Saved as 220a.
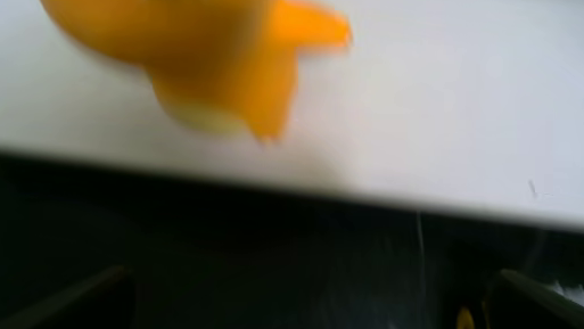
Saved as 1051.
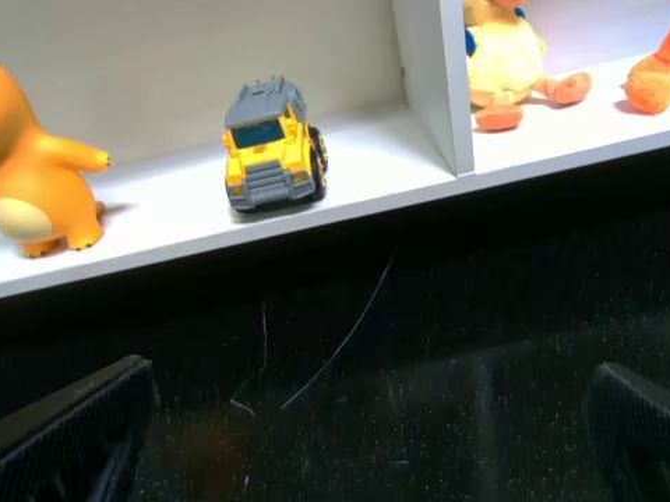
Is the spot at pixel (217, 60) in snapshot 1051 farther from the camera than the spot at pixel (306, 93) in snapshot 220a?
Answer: Yes.
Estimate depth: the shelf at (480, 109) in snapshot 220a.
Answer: 7.9 inches.
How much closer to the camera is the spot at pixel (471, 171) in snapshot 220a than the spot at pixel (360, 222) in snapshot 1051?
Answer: 10.9 inches.
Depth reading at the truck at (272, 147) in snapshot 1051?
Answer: 11.4 inches.
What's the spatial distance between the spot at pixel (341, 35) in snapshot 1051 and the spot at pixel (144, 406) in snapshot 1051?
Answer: 15.8 inches.
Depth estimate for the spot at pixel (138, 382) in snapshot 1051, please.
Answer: 3.8 inches.
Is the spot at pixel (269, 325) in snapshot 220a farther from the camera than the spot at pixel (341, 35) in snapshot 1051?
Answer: No.
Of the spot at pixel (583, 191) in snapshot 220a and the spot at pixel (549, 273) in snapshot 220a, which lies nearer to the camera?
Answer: The spot at pixel (583, 191) in snapshot 220a.
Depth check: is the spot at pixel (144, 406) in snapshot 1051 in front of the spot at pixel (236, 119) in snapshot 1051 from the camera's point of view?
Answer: Yes.
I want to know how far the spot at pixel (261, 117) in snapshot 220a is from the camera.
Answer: 6.9 inches.
